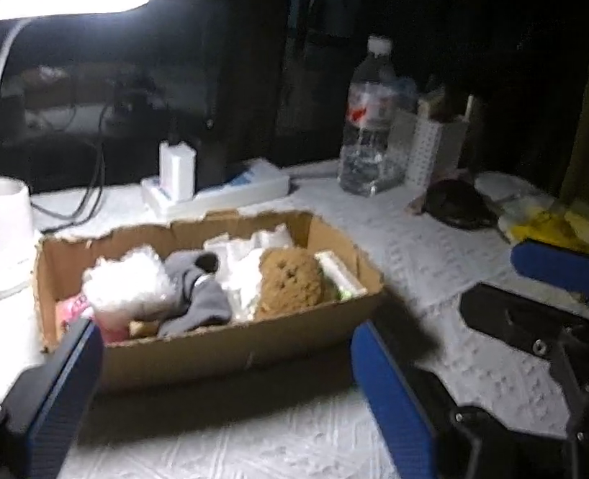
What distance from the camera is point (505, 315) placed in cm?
14.7

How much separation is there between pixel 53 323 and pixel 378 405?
11.99 inches

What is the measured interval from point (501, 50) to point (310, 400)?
3.405 feet

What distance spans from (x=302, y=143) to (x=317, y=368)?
1.595ft

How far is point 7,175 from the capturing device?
453 mm

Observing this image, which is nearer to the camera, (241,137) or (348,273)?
(348,273)

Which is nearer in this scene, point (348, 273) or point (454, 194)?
point (348, 273)

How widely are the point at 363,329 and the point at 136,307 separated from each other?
222 millimetres

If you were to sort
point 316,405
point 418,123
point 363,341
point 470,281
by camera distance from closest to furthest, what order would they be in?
point 363,341
point 316,405
point 470,281
point 418,123

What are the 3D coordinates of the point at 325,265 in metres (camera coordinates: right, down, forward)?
(0.028, 0.023, 0.396)

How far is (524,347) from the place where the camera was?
0.138 m

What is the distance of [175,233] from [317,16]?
491 mm

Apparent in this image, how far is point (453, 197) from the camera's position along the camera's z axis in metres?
0.587

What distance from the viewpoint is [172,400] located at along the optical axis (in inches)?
11.81

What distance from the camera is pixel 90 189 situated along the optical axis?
1.638 ft

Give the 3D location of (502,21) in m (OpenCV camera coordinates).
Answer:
(0.559, -0.537, 0.945)

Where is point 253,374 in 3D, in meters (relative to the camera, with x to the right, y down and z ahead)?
(-0.031, 0.108, 0.338)

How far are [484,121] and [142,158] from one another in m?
0.575

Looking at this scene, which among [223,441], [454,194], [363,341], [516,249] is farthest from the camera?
[454,194]

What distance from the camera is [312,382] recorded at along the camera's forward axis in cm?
34.2

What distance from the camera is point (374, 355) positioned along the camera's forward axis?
0.109 m

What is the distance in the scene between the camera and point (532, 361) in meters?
0.391
